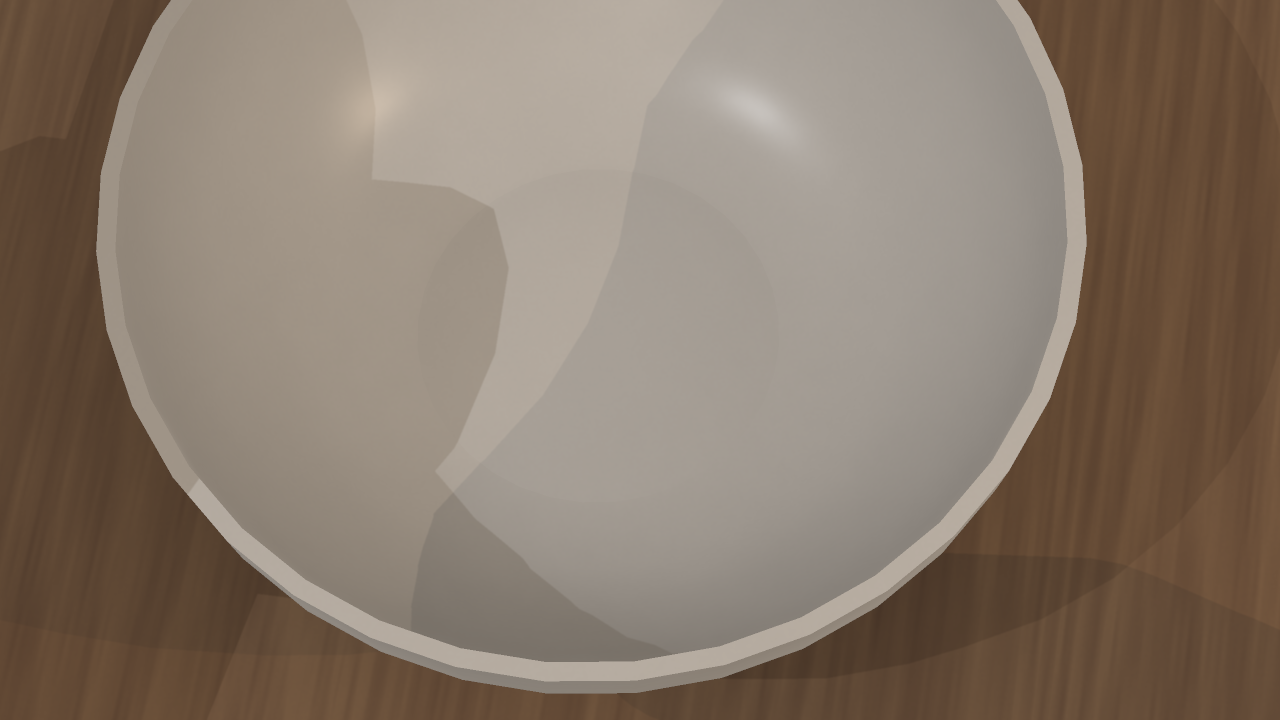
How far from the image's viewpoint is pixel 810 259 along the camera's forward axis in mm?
608

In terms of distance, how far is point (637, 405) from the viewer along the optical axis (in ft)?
1.968

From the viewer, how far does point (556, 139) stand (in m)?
0.618

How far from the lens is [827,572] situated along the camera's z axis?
569 millimetres

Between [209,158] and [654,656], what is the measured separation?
0.372 feet

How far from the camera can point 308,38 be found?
60.1 cm

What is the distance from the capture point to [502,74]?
0.617 metres

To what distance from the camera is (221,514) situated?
0.540m

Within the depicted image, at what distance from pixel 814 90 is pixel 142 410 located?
0.444 feet

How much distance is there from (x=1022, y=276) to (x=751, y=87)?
6.7 cm

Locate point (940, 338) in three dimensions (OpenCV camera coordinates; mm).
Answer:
(50, -4, 589)

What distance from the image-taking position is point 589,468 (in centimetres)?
59.6

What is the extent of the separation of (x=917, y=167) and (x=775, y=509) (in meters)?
0.063

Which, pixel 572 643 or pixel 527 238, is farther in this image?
pixel 527 238

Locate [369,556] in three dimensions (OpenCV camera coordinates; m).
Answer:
(-0.044, 0.032, 0.576)

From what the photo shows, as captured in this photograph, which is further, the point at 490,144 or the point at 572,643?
the point at 490,144

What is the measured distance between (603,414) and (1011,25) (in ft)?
0.313

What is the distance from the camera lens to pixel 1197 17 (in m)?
0.631

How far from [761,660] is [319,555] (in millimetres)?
77

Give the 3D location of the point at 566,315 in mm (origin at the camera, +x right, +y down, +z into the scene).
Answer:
(-13, -8, 606)
